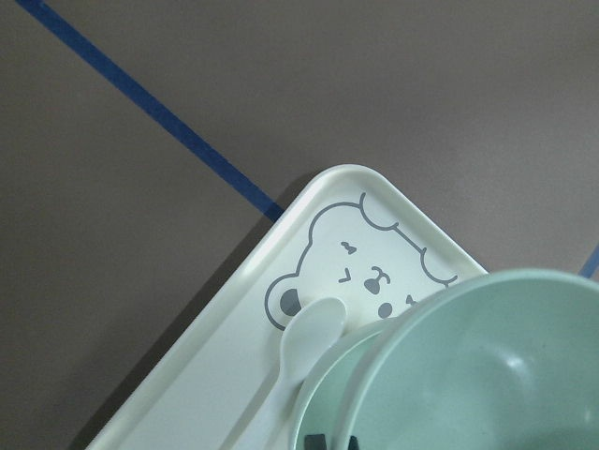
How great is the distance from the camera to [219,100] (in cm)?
25.7

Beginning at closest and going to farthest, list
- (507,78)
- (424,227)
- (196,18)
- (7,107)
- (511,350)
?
(511,350), (7,107), (196,18), (424,227), (507,78)

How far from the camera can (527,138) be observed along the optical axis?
30.3 centimetres

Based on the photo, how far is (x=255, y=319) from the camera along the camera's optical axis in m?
0.26

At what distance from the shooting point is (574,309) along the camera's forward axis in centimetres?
18.5

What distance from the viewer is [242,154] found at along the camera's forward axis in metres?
0.26

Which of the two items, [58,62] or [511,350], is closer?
[511,350]

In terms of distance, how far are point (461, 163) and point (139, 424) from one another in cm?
25.4

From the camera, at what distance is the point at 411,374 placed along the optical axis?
190mm

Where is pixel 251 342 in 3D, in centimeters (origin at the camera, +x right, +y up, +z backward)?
(-2.9, -6.7, -25.6)

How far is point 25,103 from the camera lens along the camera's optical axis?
0.769 feet

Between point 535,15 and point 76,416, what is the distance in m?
0.39

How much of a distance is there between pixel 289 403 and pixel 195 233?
0.12 m

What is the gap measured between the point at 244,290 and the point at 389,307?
0.305 ft

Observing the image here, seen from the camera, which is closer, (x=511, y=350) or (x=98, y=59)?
(x=511, y=350)

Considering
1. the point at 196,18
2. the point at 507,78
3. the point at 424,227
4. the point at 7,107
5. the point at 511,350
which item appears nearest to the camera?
the point at 511,350

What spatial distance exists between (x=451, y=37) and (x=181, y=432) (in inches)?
11.75

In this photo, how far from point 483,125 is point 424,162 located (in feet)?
0.17

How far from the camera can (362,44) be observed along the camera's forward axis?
0.28 metres

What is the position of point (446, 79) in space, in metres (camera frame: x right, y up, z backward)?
(0.098, 0.098, -0.289)

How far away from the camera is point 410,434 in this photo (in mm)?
195

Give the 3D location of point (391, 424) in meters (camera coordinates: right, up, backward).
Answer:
(0.040, -0.086, -0.191)

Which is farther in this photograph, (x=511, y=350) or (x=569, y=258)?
(x=569, y=258)
